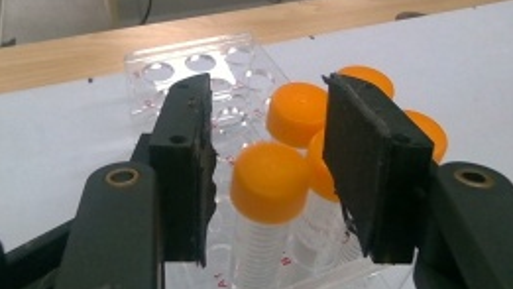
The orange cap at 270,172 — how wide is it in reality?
Just about 0.021 m.
